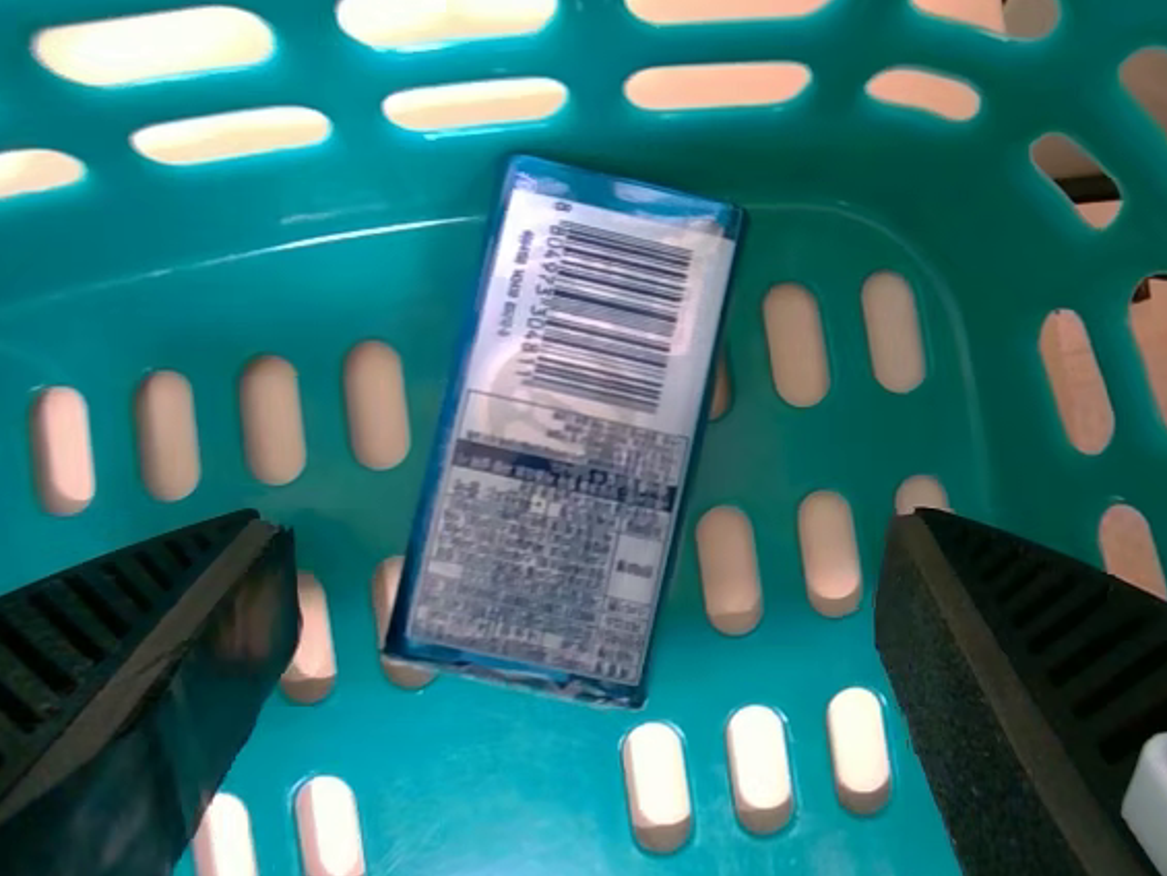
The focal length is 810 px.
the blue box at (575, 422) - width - 1.5in.
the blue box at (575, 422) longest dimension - 3.0in.
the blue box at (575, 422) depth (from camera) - 4.6in.
